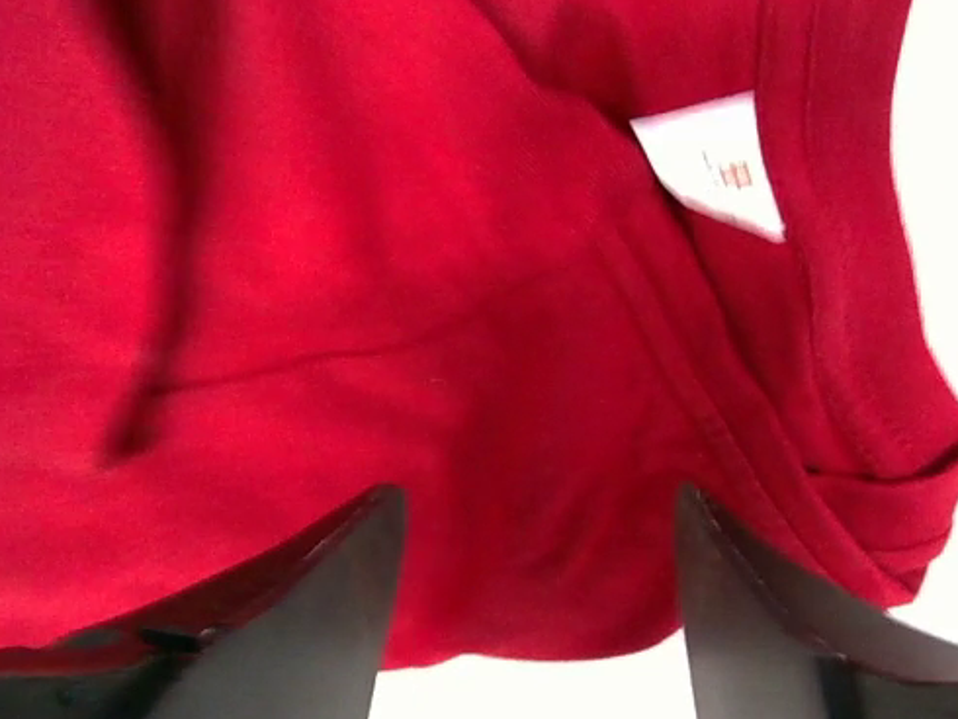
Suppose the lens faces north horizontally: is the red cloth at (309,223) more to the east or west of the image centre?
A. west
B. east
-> A
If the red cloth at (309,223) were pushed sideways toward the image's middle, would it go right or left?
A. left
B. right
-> B
